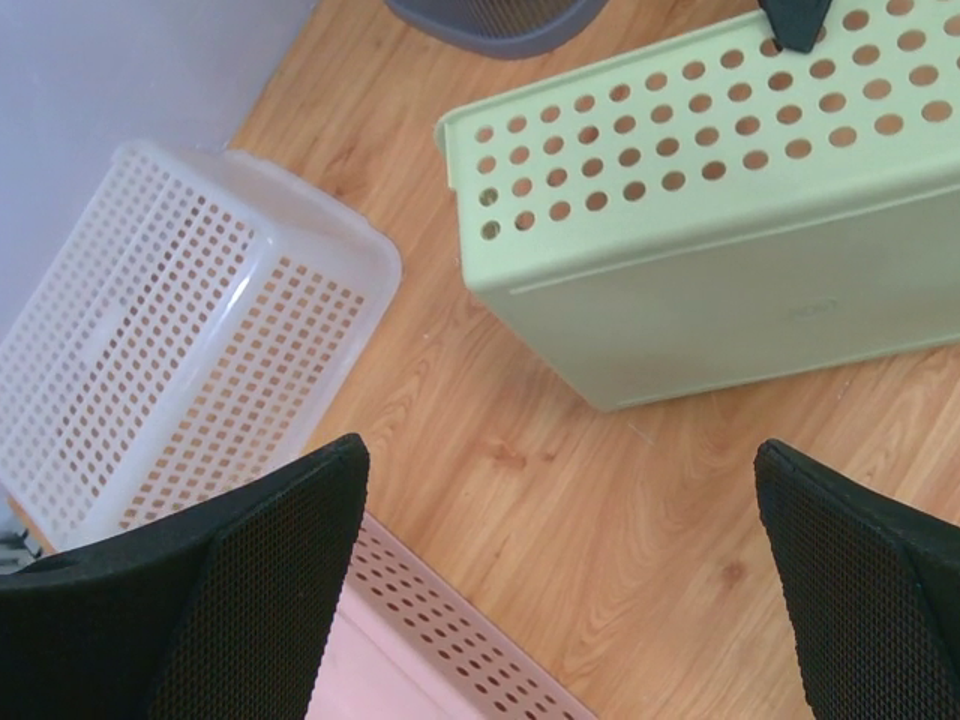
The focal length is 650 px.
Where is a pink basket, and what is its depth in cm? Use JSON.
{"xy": [425, 660], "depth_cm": 36.6}
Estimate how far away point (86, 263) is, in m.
0.50
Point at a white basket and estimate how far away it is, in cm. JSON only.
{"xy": [159, 383], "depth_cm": 44.8}
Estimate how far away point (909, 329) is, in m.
0.34
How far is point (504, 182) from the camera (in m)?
0.26
